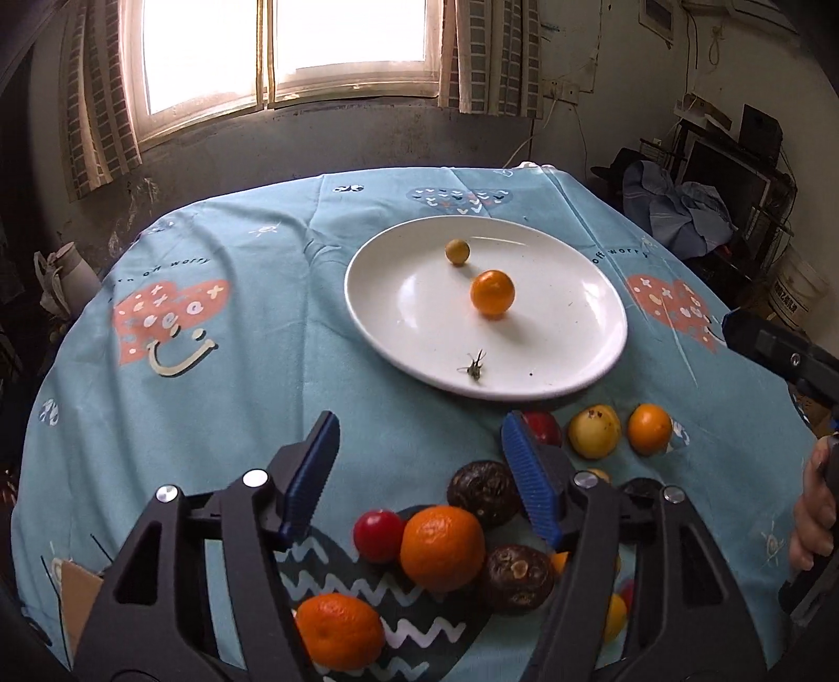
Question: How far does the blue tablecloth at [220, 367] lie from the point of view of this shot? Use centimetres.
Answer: About 22.6 centimetres

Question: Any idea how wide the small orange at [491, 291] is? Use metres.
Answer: About 0.040 metres

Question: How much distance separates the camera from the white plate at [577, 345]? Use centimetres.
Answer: About 25.7 centimetres

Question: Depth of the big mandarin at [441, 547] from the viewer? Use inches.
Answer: About 4.8 inches

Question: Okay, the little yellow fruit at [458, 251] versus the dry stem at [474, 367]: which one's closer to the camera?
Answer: The dry stem

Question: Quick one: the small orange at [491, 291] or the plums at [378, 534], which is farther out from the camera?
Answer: The small orange

